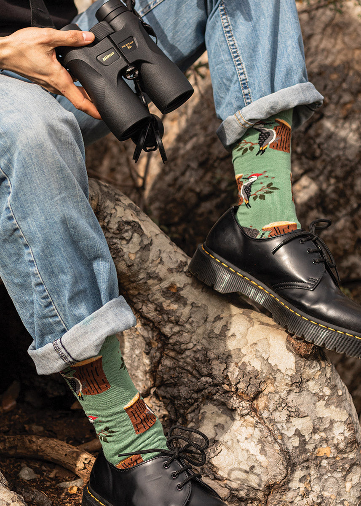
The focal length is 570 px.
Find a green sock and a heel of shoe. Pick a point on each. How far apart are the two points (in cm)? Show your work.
Green sock: at (115, 406), depth ≈ 77.9 cm
Heel of shoe: at (213, 272), depth ≈ 95.7 cm
Gap in the image plane ≈ 23.0 cm
Depth gap = 95.7 − 77.9 = 17.8 cm
Distance = √(gap in the image plane² + depth gap²) = √(23.0² + 17.8²) = 29.1 cm
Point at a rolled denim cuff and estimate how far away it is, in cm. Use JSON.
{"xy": [83, 337], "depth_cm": 71.3}
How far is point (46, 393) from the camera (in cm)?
110.3
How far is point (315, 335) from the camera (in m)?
0.86
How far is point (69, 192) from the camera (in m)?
0.73
